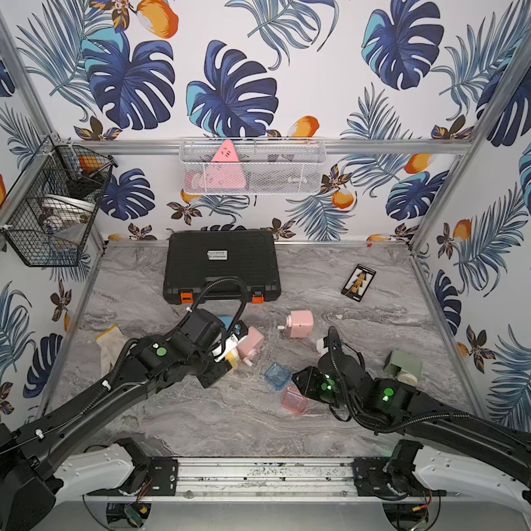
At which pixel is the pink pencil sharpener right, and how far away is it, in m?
(300, 324), 0.938 m
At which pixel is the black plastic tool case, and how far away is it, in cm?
(243, 263), 107.8 cm
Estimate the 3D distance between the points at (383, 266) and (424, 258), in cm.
18.7
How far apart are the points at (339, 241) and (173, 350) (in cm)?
93.7
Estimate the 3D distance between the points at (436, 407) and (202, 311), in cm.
42.1
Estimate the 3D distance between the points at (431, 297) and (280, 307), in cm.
53.5
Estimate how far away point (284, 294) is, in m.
1.099
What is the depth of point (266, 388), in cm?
89.7
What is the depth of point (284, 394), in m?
0.897
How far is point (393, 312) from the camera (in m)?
1.057
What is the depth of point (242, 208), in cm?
116.4
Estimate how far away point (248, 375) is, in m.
0.919
